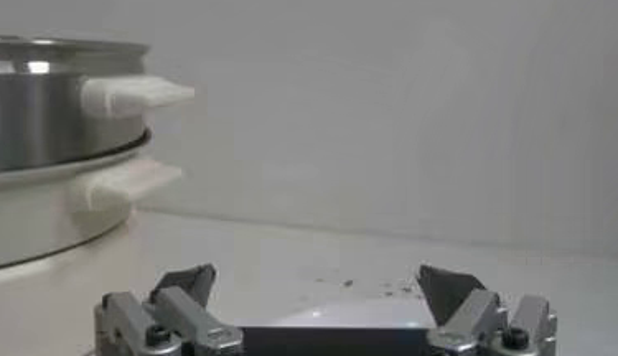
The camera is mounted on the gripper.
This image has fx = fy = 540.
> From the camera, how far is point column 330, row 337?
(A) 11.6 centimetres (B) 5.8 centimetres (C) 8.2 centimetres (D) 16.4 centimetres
D
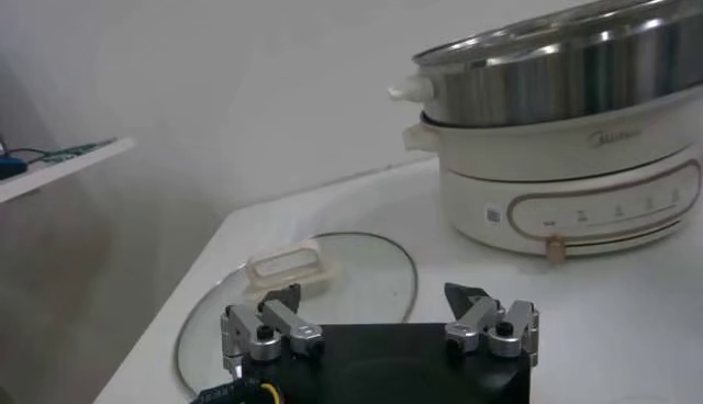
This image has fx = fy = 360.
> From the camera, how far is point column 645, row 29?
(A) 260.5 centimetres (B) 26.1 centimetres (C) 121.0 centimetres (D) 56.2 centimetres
B
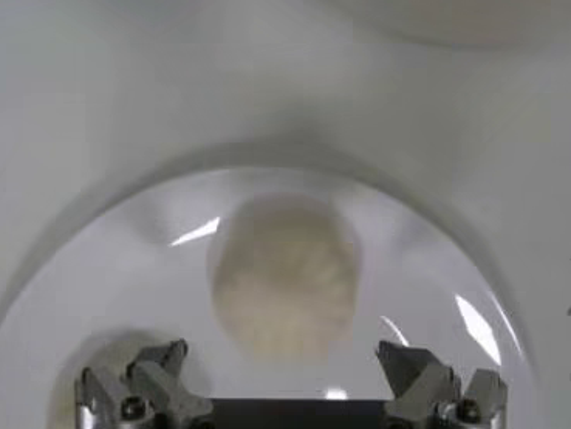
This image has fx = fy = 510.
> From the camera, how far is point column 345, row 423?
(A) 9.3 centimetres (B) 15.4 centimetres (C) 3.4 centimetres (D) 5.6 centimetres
B
